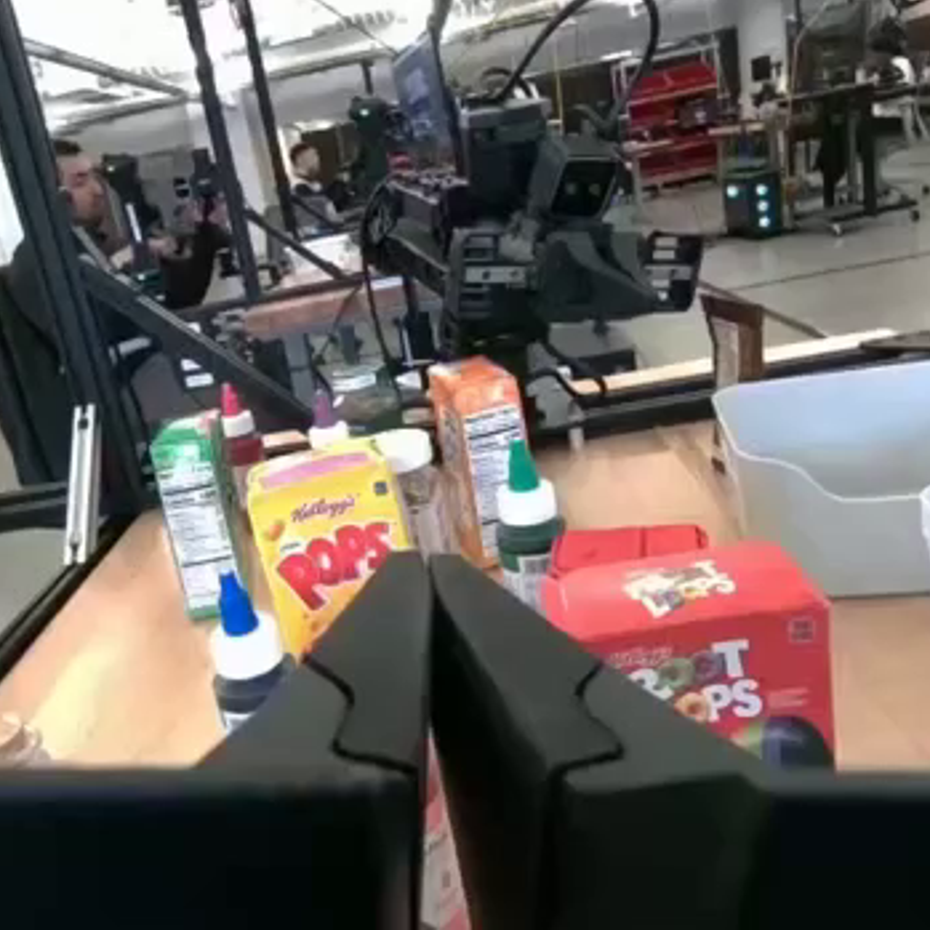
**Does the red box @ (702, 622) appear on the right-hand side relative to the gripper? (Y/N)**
Y.

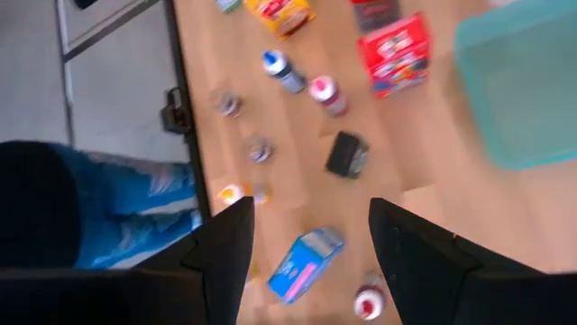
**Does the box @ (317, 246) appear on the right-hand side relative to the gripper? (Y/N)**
Y.

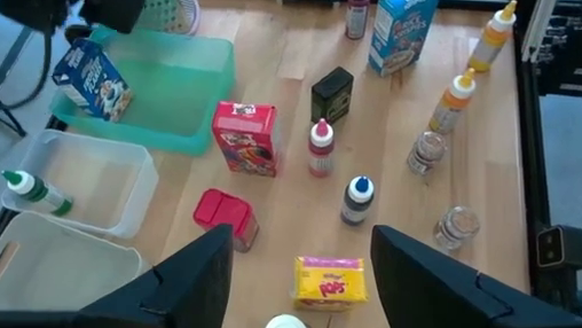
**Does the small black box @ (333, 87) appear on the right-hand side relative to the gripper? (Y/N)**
Y.

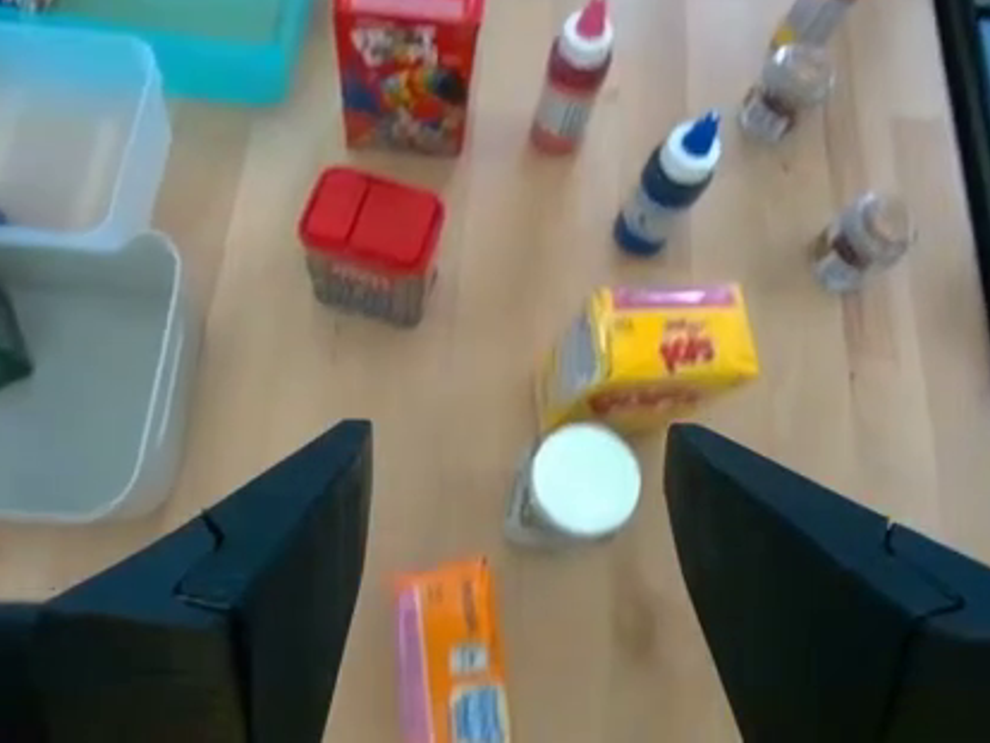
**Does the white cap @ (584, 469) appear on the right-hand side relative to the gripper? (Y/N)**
Y.

